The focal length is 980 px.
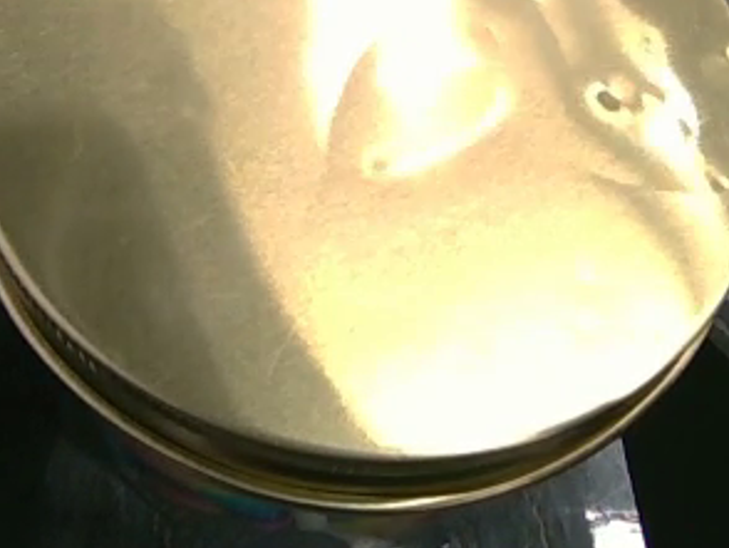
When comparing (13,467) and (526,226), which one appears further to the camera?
(13,467)

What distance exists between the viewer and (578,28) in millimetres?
100

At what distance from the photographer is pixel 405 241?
0.288 ft

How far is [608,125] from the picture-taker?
95 millimetres

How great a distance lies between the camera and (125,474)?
145 mm

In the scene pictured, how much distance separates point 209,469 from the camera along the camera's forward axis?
89 millimetres

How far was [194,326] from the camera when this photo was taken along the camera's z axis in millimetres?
83

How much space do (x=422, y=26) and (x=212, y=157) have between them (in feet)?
0.085

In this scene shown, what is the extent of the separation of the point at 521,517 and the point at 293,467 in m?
0.077

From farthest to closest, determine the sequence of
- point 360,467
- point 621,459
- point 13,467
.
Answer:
point 621,459, point 13,467, point 360,467

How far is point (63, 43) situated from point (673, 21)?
2.50 inches

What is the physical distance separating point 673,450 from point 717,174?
0.041 meters

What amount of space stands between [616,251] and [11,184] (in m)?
0.055

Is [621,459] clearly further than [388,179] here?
Yes

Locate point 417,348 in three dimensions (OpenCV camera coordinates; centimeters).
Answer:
(0.4, 0.6, 8.5)

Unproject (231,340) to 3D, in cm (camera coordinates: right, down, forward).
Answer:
(-1.1, 0.5, 8.3)

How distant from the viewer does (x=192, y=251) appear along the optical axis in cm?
8.5

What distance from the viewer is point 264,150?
0.090 m

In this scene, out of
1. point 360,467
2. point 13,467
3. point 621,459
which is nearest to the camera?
point 360,467

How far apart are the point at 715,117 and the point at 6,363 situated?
0.085 m

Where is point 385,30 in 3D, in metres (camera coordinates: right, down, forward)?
(0.002, -0.025, 0.096)

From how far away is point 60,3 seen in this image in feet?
0.308

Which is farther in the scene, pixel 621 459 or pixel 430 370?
pixel 621 459
